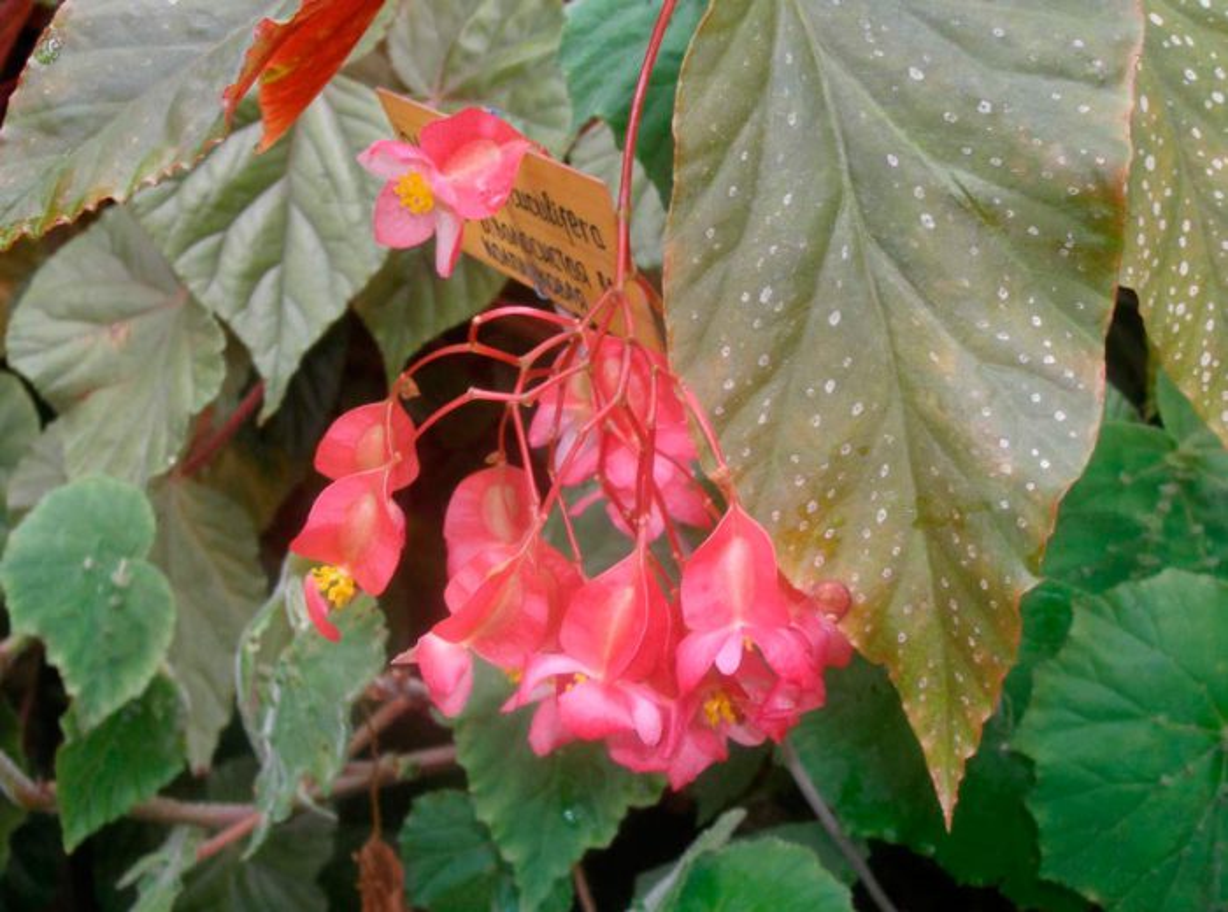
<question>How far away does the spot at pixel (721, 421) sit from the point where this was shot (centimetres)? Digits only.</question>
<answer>43.8</answer>
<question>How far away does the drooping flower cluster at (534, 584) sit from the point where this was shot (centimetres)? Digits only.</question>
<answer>48.3</answer>
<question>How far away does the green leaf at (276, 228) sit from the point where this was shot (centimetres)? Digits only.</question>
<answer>68.9</answer>
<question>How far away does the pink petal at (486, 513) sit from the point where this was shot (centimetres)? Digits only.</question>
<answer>52.2</answer>
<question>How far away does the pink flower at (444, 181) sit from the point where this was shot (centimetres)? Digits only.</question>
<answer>48.9</answer>
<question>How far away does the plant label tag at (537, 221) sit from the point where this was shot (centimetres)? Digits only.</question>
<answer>52.9</answer>
